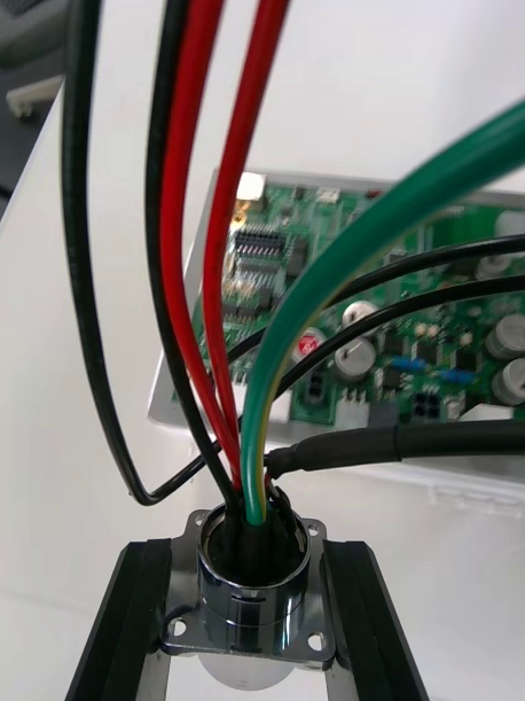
| the surface at (239,14) distance from lens | 53.2 cm |
| the surface at (267,695) distance from lens | 29.5 cm |
| the surface at (16,460) distance from lens | 36.4 cm |
| the surface at (386,602) distance from lens | 8.5 cm |
